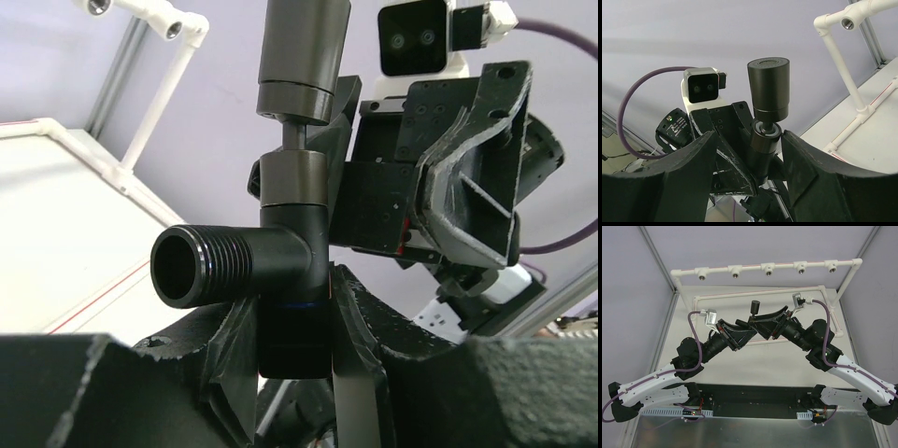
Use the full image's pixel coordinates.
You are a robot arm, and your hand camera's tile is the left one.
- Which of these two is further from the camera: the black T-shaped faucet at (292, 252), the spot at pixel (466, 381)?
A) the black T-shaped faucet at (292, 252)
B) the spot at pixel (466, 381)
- A
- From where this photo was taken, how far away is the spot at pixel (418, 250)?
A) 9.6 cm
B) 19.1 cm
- B
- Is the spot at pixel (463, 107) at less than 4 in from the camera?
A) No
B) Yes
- A
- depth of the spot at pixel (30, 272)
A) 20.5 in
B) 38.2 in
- A
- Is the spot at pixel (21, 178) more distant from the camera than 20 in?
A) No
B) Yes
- B
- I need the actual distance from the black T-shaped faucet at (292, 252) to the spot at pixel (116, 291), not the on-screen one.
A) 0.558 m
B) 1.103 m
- A
